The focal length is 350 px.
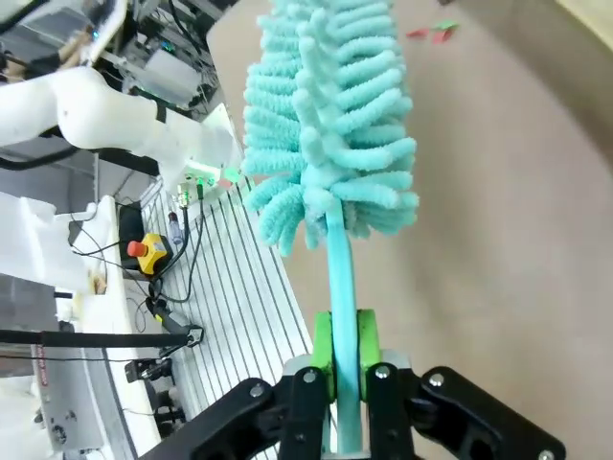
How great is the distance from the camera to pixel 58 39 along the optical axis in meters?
2.073

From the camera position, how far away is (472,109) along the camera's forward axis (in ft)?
1.052

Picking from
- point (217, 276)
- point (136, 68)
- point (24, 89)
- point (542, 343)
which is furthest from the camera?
point (136, 68)

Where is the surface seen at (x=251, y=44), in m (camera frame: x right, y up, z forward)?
(-0.086, 0.353, 0.562)

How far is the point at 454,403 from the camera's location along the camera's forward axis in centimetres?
8.6

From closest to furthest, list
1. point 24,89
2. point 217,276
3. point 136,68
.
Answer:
1. point 24,89
2. point 217,276
3. point 136,68

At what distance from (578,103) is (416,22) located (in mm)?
229

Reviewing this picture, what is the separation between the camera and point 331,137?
0.131 meters

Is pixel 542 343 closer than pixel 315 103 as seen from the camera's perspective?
No

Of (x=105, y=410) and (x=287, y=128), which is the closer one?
(x=287, y=128)

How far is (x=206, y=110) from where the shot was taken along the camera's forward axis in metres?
1.821

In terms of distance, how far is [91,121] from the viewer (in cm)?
46.9

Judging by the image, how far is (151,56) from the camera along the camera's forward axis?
1659mm

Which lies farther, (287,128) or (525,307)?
(525,307)

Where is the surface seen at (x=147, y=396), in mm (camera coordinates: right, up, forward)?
(-332, -345, 663)

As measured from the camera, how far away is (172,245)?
0.812 metres

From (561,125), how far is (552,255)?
13.0 centimetres

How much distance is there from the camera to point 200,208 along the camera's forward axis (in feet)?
2.454

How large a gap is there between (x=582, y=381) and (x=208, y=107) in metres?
1.961

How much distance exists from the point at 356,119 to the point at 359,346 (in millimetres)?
87

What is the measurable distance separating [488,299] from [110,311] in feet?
2.652

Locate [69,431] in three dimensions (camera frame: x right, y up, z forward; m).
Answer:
(-0.599, -0.503, 0.666)

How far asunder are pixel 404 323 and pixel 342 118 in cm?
26.2
